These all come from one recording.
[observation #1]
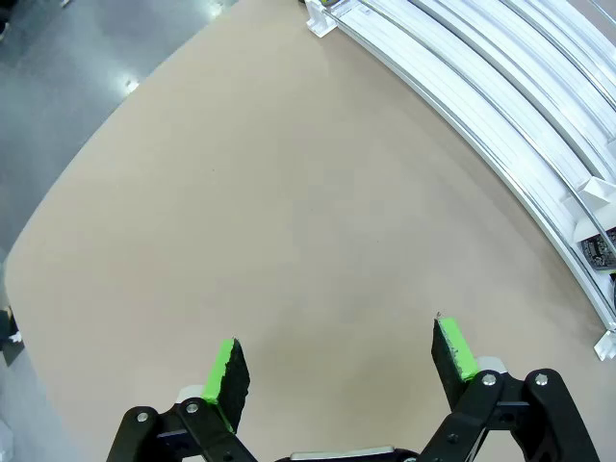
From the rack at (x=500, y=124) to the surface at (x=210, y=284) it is 25.7 centimetres.
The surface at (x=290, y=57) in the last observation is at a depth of 27.5 centimetres.
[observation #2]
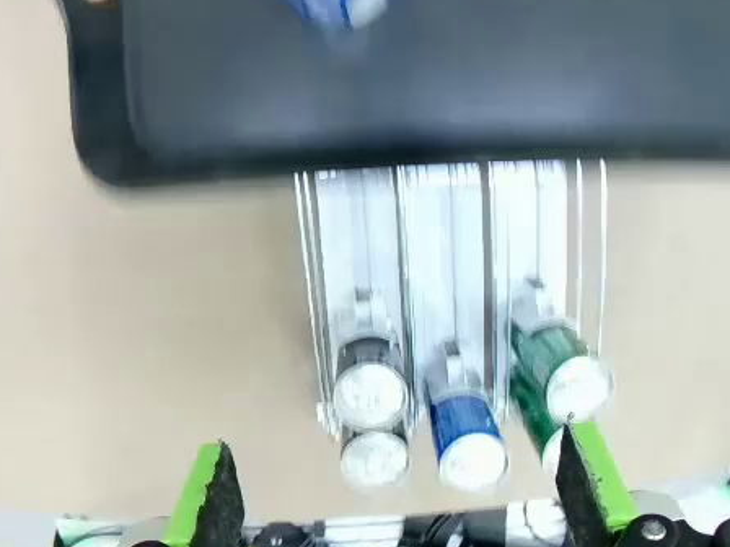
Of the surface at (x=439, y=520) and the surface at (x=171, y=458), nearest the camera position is the surface at (x=171, y=458).
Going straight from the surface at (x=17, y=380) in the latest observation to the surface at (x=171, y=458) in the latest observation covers 18.6 centimetres.
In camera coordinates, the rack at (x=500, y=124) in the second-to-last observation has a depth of 22.6 centimetres.
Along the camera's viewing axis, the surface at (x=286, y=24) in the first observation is 28.1 centimetres out.
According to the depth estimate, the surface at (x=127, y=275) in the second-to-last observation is 28.5 centimetres from the camera.
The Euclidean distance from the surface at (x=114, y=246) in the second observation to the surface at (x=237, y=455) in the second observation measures 23.5 centimetres.
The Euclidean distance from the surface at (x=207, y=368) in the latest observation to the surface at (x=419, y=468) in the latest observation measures 23.0 centimetres.
